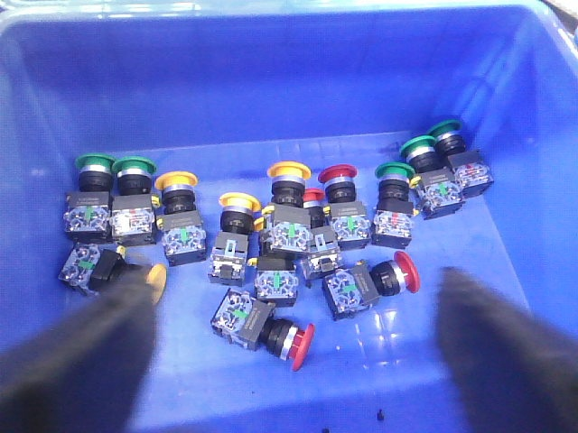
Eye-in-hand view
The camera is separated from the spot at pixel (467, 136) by 0.455 meters.
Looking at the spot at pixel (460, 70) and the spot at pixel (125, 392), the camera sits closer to the spot at pixel (125, 392).
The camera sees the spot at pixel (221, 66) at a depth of 0.363 meters.
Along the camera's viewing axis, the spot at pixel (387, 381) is 0.357 meters out.
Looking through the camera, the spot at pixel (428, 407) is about 0.349 meters away.
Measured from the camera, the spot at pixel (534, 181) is 0.379 meters away.
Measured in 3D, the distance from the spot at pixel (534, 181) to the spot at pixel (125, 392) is 0.381 meters.
